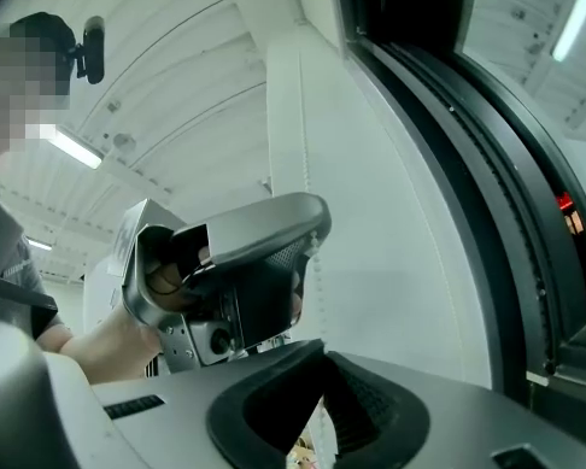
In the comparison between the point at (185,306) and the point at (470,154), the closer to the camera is the point at (185,306).
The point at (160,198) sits two thousand fifty-five millimetres from the camera.
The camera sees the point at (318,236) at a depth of one hundred twenty-six millimetres.
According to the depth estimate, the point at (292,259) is one hundred thirty-three millimetres from the camera.
